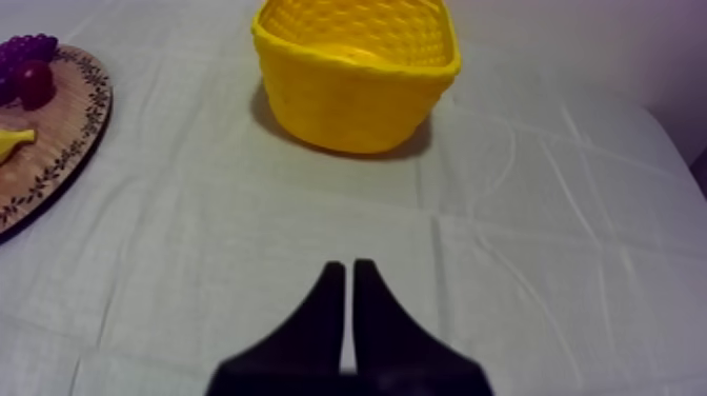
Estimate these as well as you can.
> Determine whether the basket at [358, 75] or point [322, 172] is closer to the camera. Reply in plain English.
Of the two, the basket at [358, 75] and point [322, 172], the one nearest the camera is the basket at [358, 75].
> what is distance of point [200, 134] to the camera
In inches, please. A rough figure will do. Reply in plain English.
Point [200, 134] sits 14 in from the camera.
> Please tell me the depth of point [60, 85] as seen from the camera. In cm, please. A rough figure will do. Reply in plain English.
The camera sees point [60, 85] at a depth of 34 cm.
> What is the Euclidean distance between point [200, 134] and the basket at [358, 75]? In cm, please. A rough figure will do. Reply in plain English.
Taking depth into account, point [200, 134] and the basket at [358, 75] are 16 cm apart.
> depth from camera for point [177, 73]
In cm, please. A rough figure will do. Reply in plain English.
Point [177, 73] has a depth from the camera of 40 cm.
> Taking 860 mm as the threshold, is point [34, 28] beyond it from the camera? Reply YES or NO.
NO
